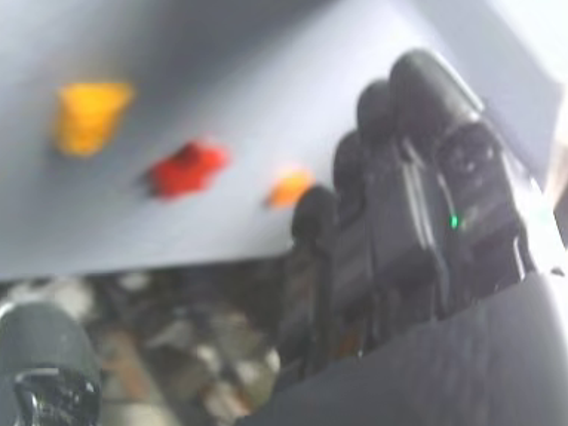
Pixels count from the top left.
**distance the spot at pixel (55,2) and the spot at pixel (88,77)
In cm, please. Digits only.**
5.0

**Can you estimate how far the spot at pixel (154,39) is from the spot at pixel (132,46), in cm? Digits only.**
1.2

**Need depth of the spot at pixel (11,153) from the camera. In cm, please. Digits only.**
28.7

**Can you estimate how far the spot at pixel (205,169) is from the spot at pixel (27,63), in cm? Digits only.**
16.7

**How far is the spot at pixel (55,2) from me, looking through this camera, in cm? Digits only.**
22.5

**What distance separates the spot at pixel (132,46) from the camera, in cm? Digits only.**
27.0

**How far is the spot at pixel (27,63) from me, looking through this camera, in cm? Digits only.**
24.4

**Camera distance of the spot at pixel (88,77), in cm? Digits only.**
27.2

